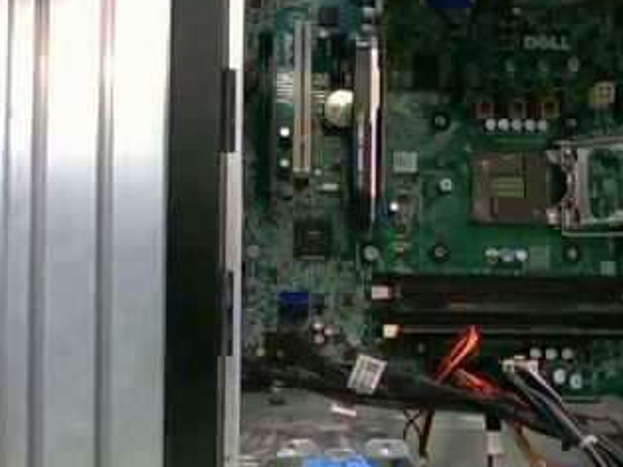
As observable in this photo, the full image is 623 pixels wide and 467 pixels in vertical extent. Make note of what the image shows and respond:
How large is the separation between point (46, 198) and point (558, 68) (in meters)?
0.31

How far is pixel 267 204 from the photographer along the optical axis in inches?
17.72

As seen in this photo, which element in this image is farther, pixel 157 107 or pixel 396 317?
pixel 157 107

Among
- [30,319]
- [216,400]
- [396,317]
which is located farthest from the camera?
[30,319]

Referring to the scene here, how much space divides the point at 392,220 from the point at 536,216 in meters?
0.08

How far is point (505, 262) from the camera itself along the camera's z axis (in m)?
0.44

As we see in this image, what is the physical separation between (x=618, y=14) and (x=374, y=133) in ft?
0.56

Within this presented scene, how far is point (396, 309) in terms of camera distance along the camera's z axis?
43.0cm

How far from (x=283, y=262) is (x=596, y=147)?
0.19m

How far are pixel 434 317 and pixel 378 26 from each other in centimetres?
16.9

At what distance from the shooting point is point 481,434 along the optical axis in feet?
1.46

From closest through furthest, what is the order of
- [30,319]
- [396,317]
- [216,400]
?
[216,400] → [396,317] → [30,319]

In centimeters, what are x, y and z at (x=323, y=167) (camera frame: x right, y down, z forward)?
(0.7, -3.7, 45.3)

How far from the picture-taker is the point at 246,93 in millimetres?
459

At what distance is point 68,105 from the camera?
474 millimetres

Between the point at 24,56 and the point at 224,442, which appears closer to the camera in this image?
the point at 224,442

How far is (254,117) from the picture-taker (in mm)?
459

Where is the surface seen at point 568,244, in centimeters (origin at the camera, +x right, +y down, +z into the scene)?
(14.5, 0.7, 44.8)

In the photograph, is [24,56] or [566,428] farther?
[24,56]

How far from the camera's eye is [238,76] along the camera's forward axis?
0.30 m

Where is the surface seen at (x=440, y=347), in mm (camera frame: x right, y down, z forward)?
(71, 63, 432)

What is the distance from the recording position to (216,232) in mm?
287

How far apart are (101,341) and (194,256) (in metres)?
0.19
